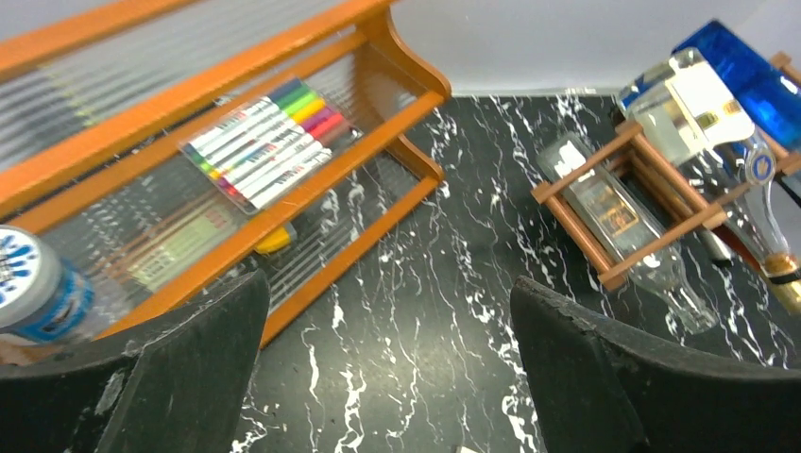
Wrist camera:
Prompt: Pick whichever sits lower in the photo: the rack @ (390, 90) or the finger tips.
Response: the finger tips

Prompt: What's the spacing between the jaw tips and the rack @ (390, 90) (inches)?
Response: 15.0 in

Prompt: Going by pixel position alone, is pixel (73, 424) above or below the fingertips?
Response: below

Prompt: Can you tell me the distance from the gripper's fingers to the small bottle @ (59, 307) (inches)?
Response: 10.3 in

